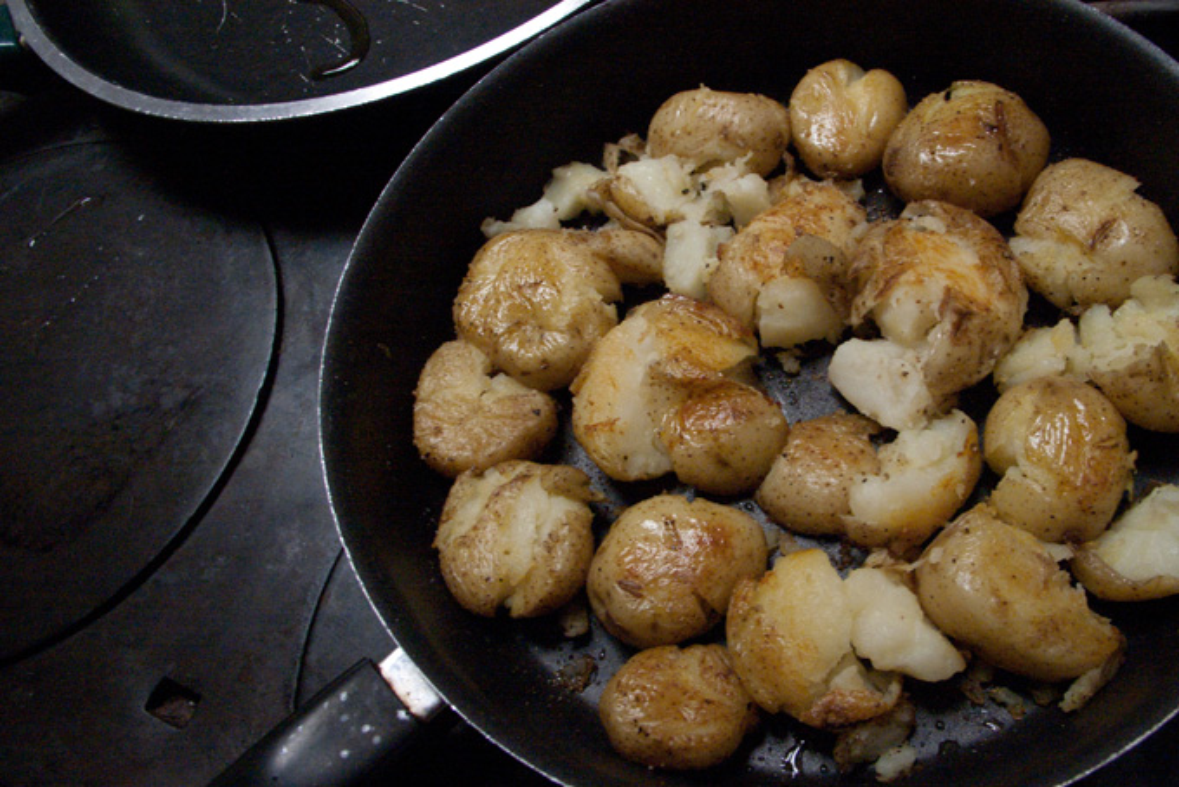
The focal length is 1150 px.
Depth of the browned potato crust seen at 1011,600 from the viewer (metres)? 0.292 meters from the camera.
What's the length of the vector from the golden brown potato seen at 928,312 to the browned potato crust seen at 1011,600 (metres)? I get 0.080 meters.
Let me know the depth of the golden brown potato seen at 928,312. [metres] Roughly 0.317 meters.
